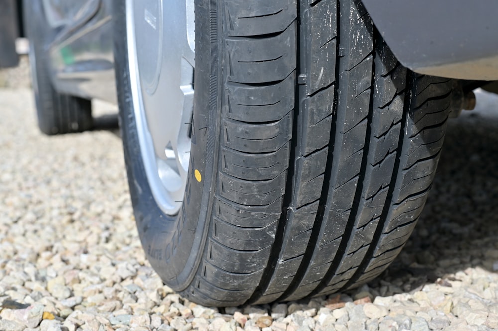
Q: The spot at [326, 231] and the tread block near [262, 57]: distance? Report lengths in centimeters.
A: 12 centimeters.
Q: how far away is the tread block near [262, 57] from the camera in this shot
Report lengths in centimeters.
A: 44 centimeters.
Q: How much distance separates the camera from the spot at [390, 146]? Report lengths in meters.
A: 0.47 meters.
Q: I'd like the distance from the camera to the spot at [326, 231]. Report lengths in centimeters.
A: 49 centimeters.
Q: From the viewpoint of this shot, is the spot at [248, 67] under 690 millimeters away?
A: Yes.
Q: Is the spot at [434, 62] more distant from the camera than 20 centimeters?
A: Yes.
